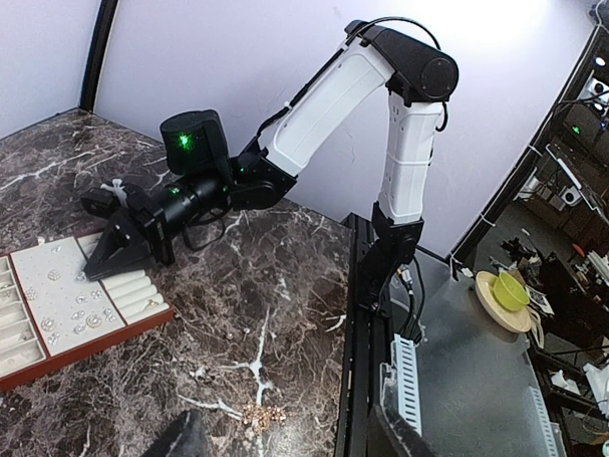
Prompt: Operator check: the mixed jewelry @ (79, 319) left or right of TCP?
Response: left

Prompt: Moving forward 9.4in along where it's aimed, does the hand stay short of the mixed jewelry @ (79, 319)? Yes or no?
Response: no

